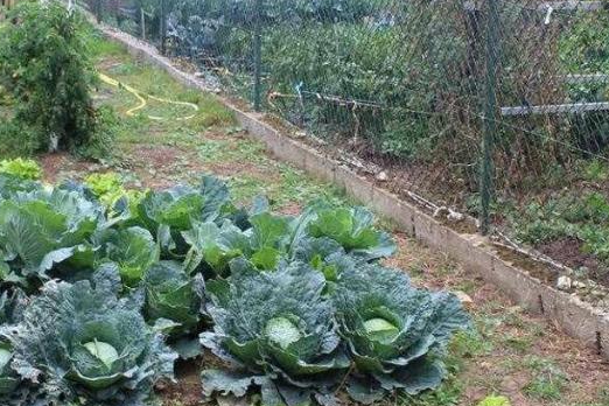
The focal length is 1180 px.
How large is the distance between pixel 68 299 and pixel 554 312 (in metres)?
2.12

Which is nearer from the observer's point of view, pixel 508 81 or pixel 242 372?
pixel 242 372

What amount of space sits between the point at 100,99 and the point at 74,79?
2.16 meters

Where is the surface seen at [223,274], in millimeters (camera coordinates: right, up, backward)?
(-347, -305, -5029)

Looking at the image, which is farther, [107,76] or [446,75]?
[107,76]

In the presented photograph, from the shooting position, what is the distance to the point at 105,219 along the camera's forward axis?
17.2 ft

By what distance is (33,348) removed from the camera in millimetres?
4183

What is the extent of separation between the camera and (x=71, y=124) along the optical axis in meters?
8.21

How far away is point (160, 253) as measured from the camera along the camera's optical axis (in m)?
5.08

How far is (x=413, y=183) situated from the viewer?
691 centimetres

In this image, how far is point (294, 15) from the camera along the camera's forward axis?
8.62m

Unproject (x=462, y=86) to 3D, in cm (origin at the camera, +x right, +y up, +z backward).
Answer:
(85, 63, -642)

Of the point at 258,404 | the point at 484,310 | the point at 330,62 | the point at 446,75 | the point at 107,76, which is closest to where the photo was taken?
the point at 258,404

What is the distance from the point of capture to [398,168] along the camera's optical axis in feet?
23.7

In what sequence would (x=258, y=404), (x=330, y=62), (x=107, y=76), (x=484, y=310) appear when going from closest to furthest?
1. (x=258, y=404)
2. (x=484, y=310)
3. (x=330, y=62)
4. (x=107, y=76)

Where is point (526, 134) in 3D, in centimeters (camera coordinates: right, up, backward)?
(115, 36, -620)

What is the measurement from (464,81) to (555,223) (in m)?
0.95

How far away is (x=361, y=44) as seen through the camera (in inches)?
295

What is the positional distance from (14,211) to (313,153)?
3372mm

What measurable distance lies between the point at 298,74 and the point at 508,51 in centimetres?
271

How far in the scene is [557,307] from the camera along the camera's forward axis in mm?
5163

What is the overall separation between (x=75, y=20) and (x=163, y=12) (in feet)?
14.0

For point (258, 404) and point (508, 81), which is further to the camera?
point (508, 81)
